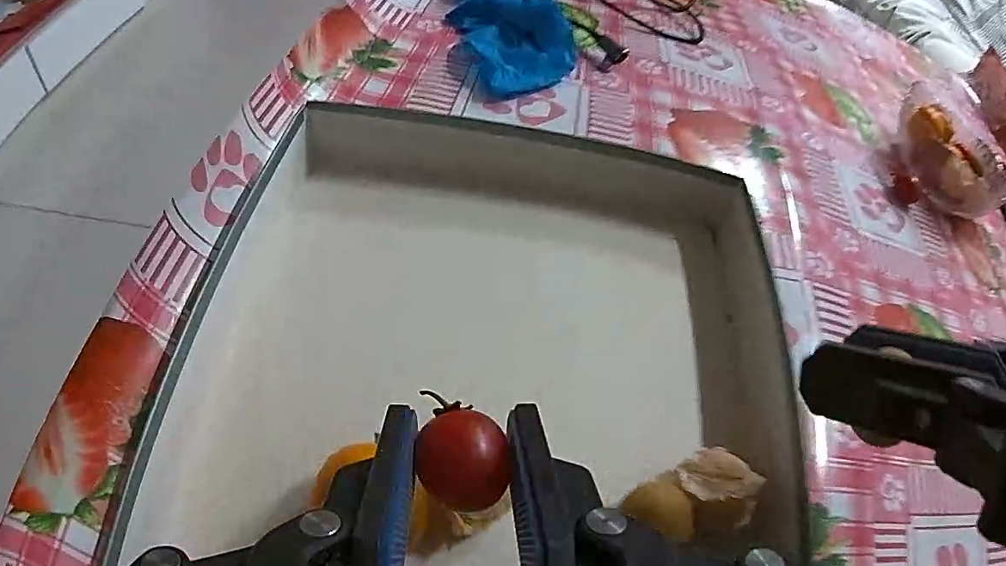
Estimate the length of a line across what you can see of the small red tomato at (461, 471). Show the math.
Physical span: about 2.3 cm
Opposite edges: (457, 510), (468, 407)
Span in the image = sqrt((468 - 457)^2 + (510 - 407)^2) = 104 px
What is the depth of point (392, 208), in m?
0.233
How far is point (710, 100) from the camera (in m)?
0.311
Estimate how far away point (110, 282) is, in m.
0.854
